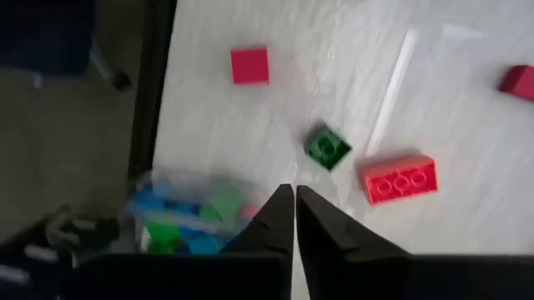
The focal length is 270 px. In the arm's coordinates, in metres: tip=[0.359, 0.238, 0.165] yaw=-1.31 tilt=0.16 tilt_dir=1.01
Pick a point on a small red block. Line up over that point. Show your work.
Small red block: pixel (251, 65)
Where the gripper would land: (295, 129)
Error right in the picture ≈ -0.038 m
Error up in the picture ≈ 0.059 m
Picture right, in the arm's axes = (cos(yaw), sin(yaw)) = (cos(-1.31), sin(-1.31)) = (0.258, -0.966)
Picture up, in the arm's axes = (-sin(yaw), cos(yaw)) = (0.966, 0.258)
Move = error right × picture right + error up × picture up = -0.038 × (0.258, -0.966) + 0.059 × (0.966, 0.258) = (0.047, 0.052) m
Target = tip + move = (0.359, 0.238) + (0.047, 0.052) = (0.406, 0.290) m
Length of the move = √(0.047² + 0.052²) = 0.070 m
Already lined up (within 0.02 m)? 0.070 ≥ 0.02, so no
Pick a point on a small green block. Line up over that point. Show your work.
Small green block: pixel (325, 147)
Where the gripper would land: (295, 129)
Error right in the picture ≈ 0.029 m
Error up in the picture ≈ -0.015 m
Picture right, in the arm's axes = (cos(yaw), sin(yaw)) = (cos(-1.31), sin(-1.31)) = (0.258, -0.966)
Picture up, in the arm's axes = (-sin(yaw), cos(yaw)) = (0.966, 0.258)
Move = error right × picture right + error up × picture up = 0.029 × (0.258, -0.966) + (-0.015) × (0.966, 0.258) = (-0.007, -0.032) m
Target = tip + move = (0.359, 0.238) + (-0.007, -0.032) = (0.352, 0.206) m
Length of the move = √((-0.007)² + (-0.032)²) = 0.033 m
Already lined up (within 0.02 m)? 0.033 ≥ 0.02, so no
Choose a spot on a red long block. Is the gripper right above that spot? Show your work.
Red long block: pixel (400, 178)
Where the gripper would land: (295, 129)
Error right in the picture ≈ 0.100 m
Error up in the picture ≈ -0.042 m
Picture right, in the arm's axes = (cos(yaw), sin(yaw)) = (cos(-1.31), sin(-1.31)) = (0.258, -0.966)
Picture up, in the arm's axes = (-sin(yaw), cos(yaw)) = (0.966, 0.258)
Move = error right × picture right + error up × picture up = 0.100 × (0.258, -0.966) + (-0.042) × (0.966, 0.258) = (-0.015, -0.107) m
Target = tip + move = (0.359, 0.238) + (-0.015, -0.107) = (0.344, 0.131) m
Length of the move = √((-0.015)² + (-0.107)²) = 0.108 m
Lined up (within 0.02 m)? 0.108 ≥ 0.02, so no
